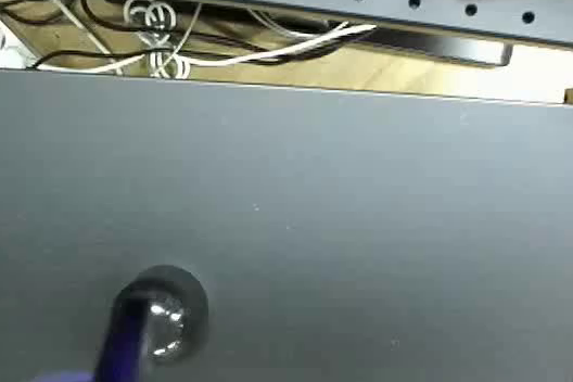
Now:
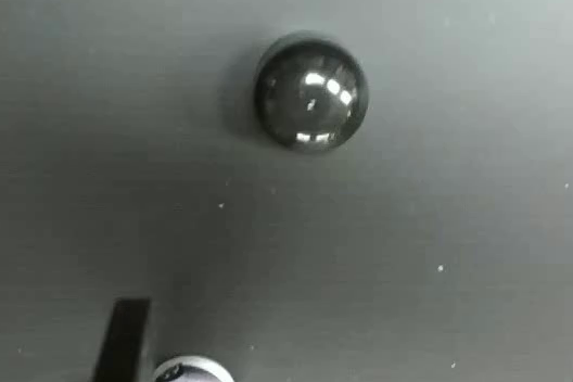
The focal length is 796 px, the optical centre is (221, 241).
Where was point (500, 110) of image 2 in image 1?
[315, 292]
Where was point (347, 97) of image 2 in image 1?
[169, 315]
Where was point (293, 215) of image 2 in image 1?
out of view
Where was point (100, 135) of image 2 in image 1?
[19, 376]
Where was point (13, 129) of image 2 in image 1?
out of view
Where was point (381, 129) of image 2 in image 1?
[228, 327]
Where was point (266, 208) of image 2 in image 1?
out of view
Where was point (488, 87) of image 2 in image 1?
[299, 277]
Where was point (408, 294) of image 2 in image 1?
out of view
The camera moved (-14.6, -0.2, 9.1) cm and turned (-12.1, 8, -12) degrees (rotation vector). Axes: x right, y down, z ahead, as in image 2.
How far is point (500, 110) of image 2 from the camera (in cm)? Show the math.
Match in image 1: (315, 292)
Lens distortion: small
With the camera's turn undone = (315, 292) rotated by (12.1, -8, 12) degrees = (209, 131)
Parallax in x = 209 - 500 = -291 px
Pixels from centre = 209 - 221 = -12 px
Depth = (focal length × move right - pixels from centre × move ahead) / parallax = (796 × (-14.6) - (-12) × 9.1) / (-291) = (-11621.6 - (-109.2)) / (-291) = -11512.4 / (-291) = 39.6 cm
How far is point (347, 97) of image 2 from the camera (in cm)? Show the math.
Match in image 1: (169, 315)
Lens distortion: small
With the camera's turn undone = (169, 315) rotated by (12.1, -8, 12) degrees = (59, 122)
Parallax in x = 59 - 347 = -288 px
Pixels from centre = 59 - 221 = -162 px
Depth = (focal length × move right - pixels from centre × move ahead) / parallax = (796 × (-14.6) - (-162) × 9.1) / (-288) = (-11621.6 - (-1474.2)) / (-288) = -10147.4 / (-288) = 35.2 cm
